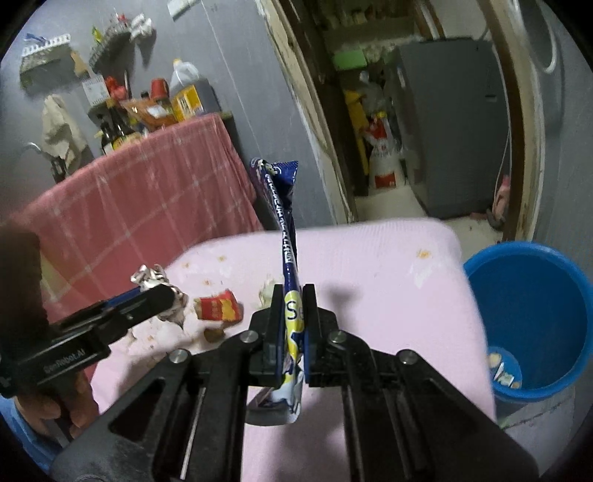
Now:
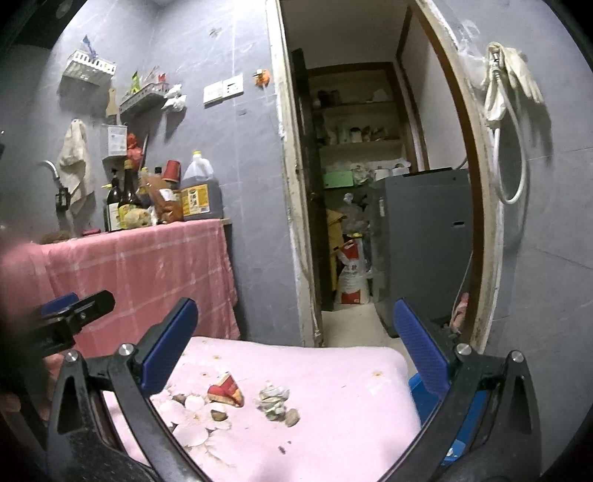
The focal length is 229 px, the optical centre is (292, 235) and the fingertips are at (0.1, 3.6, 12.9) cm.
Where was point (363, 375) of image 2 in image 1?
[404, 257]
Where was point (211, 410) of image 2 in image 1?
[204, 330]
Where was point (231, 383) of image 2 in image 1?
[227, 295]
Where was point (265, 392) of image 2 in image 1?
[264, 293]
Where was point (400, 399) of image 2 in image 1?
[457, 290]
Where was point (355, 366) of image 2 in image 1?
[392, 244]
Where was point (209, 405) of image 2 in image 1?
[203, 323]
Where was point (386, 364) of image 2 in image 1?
[433, 241]
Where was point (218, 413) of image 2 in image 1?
[212, 332]
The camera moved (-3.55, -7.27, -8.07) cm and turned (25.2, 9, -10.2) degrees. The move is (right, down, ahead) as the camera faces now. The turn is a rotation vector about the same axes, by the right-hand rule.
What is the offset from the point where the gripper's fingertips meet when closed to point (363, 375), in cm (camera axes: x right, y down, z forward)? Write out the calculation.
Match in image 1: (404, 257)
Lens distortion: too large to triangulate
Depth ≈ 27.1 cm
Right of the camera ≈ 10.2 cm
Down from the camera ≈ 20.1 cm
From the fingertips = (right, down, depth) - fingertips = (10.2, 20.1, 27.1) - (0.1, 3.6, 12.9) = (10.1, 16.5, 14.2) cm
Is that point where the fingertips would close? no
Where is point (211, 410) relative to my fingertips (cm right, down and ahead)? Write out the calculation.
Match in image 1: (204, 330)
Lens distortion: too large to triangulate
Depth ≈ 21.4 cm
Right of the camera ≈ -10.4 cm
Down from the camera ≈ 22.4 cm
From the fingertips = (right, down, depth) - fingertips = (-10.4, 22.4, 21.4) - (0.1, 3.6, 12.9) = (-10.5, 18.8, 8.5) cm
Is that point where the fingertips would close? no
